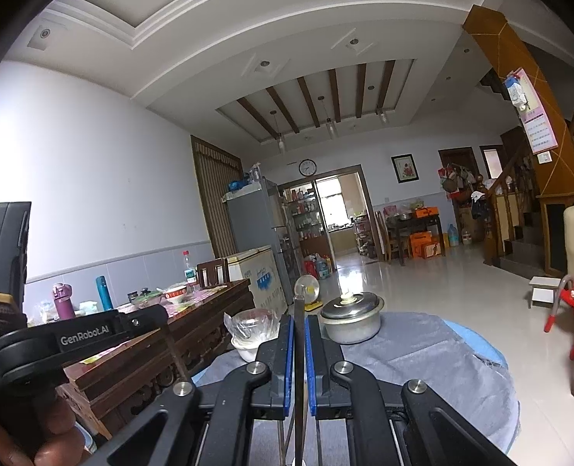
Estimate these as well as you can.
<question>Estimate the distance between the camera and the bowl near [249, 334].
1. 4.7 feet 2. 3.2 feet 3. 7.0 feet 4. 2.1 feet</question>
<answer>4</answer>
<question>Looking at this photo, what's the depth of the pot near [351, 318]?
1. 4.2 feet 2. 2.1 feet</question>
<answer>2</answer>
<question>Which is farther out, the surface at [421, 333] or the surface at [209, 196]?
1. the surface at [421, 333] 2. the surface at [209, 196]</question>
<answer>2</answer>
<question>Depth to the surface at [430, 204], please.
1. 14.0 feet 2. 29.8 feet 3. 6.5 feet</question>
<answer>1</answer>
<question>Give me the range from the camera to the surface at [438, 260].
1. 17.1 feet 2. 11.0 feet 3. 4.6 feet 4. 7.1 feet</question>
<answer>2</answer>
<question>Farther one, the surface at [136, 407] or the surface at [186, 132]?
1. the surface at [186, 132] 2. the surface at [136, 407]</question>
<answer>1</answer>
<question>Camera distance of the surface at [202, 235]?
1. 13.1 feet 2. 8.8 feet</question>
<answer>2</answer>
